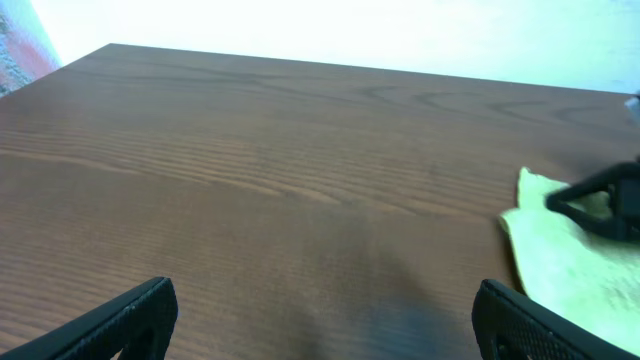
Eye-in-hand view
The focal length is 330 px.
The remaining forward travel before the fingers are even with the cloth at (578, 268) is 0.129 m.
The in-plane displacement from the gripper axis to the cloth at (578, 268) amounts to 0.204 m right and 0.103 m down.
